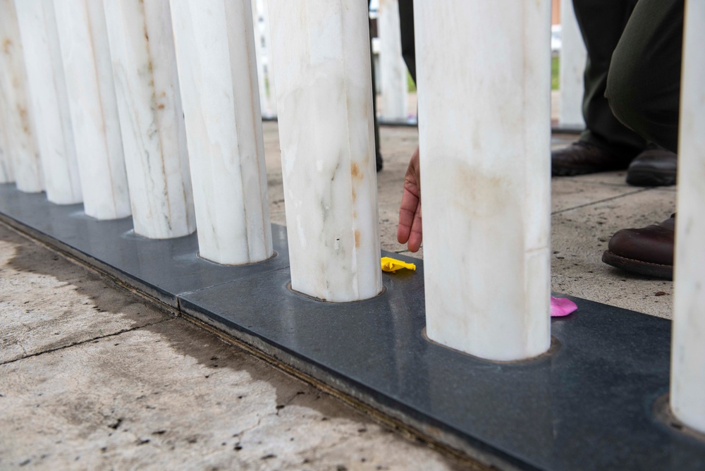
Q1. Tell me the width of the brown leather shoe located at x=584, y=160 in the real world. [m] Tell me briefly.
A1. Close to 0.10 metres.

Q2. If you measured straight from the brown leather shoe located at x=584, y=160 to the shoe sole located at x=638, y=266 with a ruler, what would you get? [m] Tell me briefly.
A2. Roughly 1.20 metres.

